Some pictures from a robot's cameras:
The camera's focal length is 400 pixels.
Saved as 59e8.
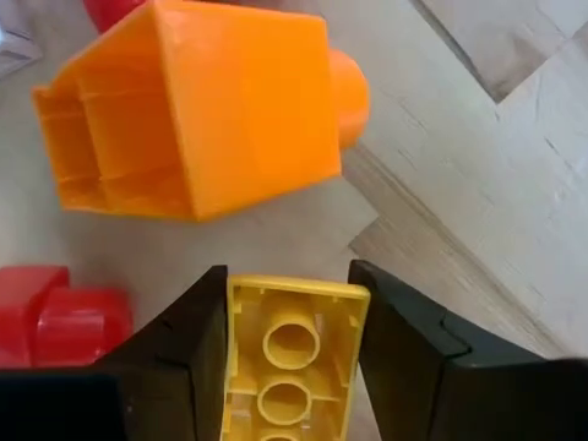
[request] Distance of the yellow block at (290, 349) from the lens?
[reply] 9.4 centimetres
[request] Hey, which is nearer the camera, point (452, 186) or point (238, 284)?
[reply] point (238, 284)
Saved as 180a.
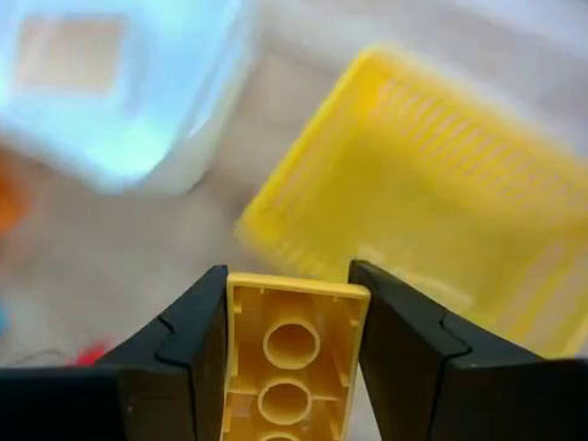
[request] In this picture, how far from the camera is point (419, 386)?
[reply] 6.9 centimetres
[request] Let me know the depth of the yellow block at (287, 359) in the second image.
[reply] 9.0 centimetres
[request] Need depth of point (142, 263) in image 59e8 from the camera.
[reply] 11.8 centimetres
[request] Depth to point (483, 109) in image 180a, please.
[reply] 19.6 centimetres
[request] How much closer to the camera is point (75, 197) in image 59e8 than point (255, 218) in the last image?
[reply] 9.9 centimetres
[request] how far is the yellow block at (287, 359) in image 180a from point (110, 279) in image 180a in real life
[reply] 19.5 centimetres
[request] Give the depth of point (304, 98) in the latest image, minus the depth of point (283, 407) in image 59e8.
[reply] 16.0 centimetres
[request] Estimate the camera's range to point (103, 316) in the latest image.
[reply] 24.4 centimetres
